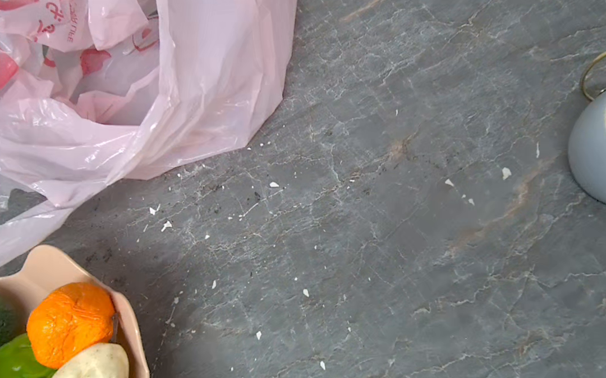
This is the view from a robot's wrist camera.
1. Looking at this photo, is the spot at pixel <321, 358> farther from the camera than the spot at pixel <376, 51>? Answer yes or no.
No
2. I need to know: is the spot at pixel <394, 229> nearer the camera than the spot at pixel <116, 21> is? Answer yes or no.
Yes
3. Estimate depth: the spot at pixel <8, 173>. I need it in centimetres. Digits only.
35.1
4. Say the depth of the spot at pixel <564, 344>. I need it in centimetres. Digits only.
24.4
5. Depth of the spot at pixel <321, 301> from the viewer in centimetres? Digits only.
30.7
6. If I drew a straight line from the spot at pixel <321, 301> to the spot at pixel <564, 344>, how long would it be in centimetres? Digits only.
18.4
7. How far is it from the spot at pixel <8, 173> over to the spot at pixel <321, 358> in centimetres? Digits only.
30.4
